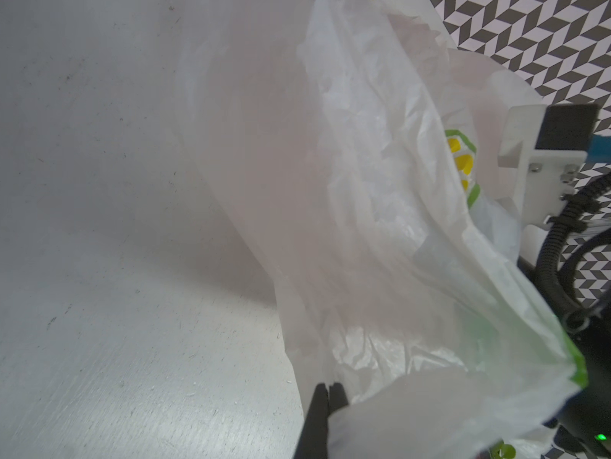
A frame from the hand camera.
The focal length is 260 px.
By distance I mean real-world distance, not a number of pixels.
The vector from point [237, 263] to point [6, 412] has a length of 15.1 cm.
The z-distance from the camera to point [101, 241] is 16.7 cm.
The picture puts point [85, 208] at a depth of 16.5 cm.
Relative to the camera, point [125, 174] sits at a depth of 17.8 cm.
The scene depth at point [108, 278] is 16.7 cm.
